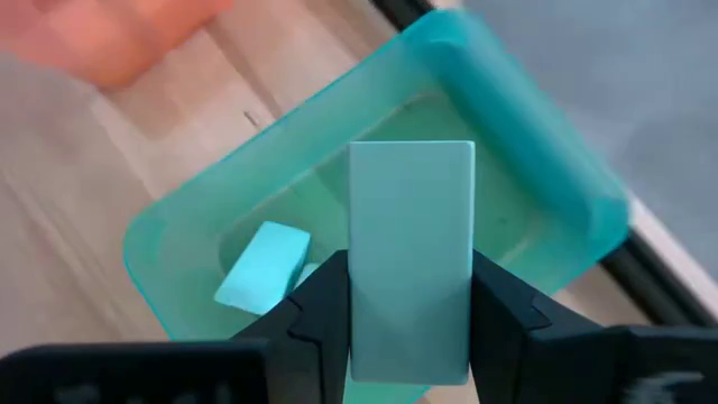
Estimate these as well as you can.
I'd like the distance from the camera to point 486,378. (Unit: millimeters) 77 mm.
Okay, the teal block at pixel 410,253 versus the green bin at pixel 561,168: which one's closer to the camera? The teal block.
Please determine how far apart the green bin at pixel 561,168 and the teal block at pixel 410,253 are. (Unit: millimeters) 125 mm.
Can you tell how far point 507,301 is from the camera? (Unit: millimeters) 72 mm.
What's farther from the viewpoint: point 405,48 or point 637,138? Point 637,138.
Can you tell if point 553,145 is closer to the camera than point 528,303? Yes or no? No.
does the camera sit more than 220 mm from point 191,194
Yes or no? No.
